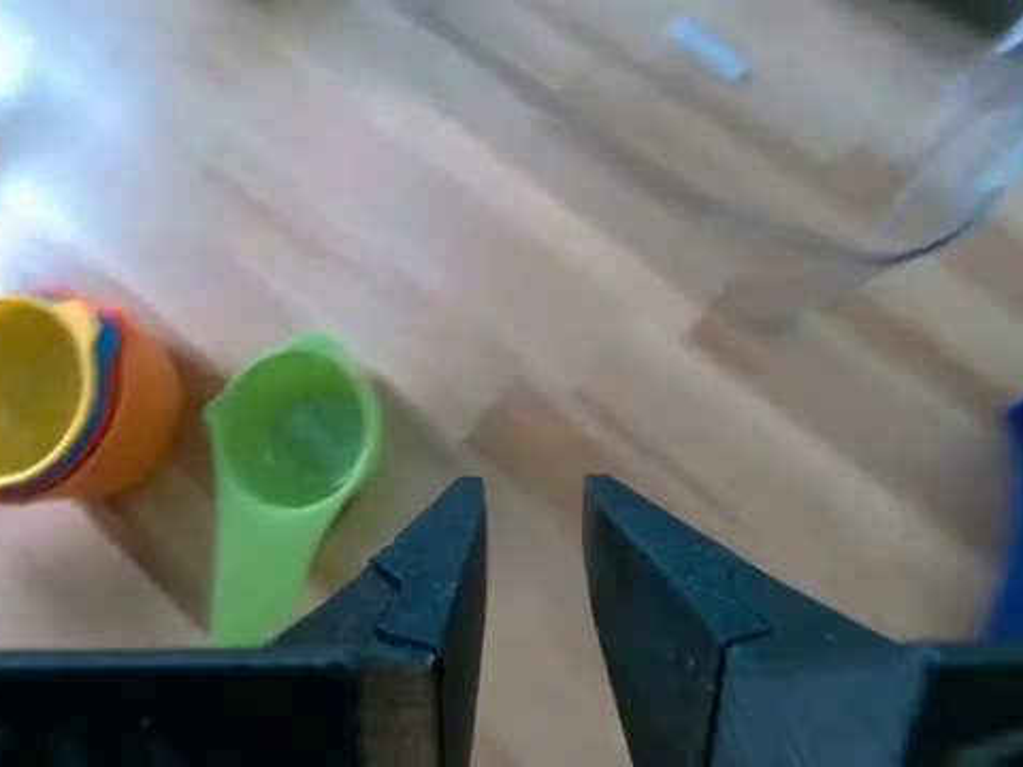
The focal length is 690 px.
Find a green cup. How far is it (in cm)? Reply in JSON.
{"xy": [295, 416], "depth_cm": 30.0}
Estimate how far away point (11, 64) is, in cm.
36.6
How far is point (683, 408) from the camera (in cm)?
28.5
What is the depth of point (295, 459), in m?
0.299
